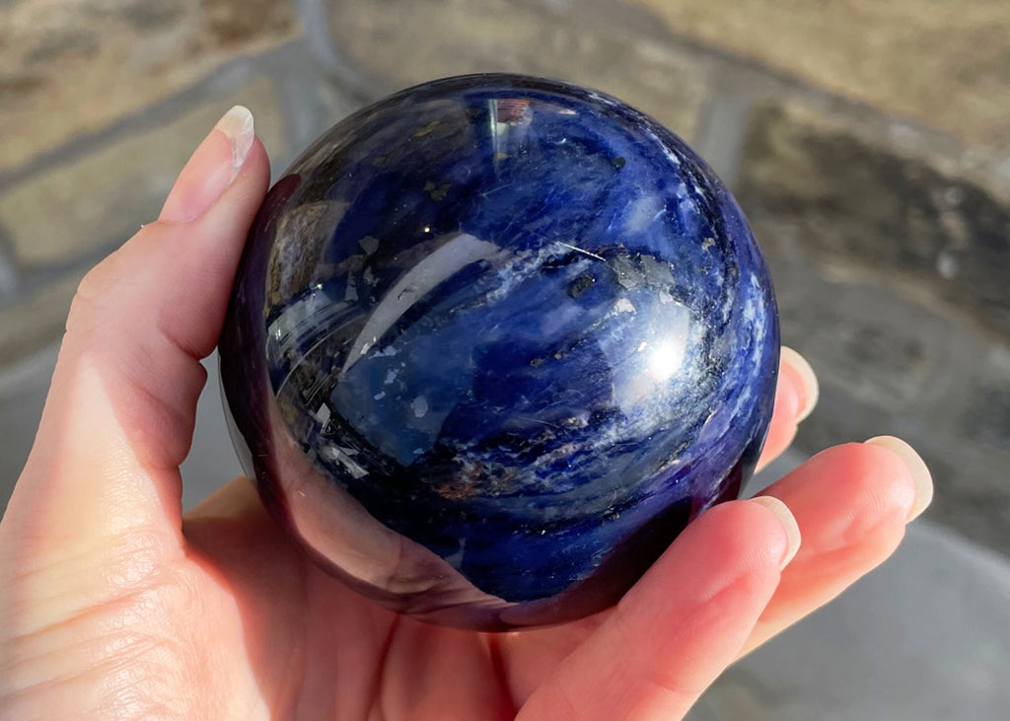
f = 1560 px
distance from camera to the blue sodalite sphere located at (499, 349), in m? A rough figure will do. 0.20 m
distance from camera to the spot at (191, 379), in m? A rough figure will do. 0.24 m
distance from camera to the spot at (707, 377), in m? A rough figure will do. 0.21 m
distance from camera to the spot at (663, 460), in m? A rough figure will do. 0.21 m
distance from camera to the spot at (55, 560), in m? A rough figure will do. 0.23 m
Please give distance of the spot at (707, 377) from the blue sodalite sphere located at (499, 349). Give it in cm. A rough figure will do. 3 cm
